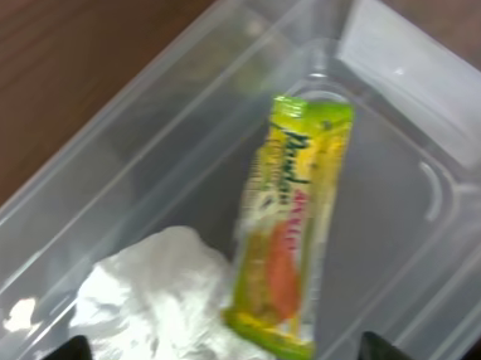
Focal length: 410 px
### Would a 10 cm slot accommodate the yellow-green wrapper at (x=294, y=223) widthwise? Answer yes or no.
yes

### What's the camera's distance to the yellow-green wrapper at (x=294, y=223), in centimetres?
That's 19.9 cm.

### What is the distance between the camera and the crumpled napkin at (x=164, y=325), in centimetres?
Close to 18.6 cm.

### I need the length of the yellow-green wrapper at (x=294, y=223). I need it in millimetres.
Approximately 131 mm.

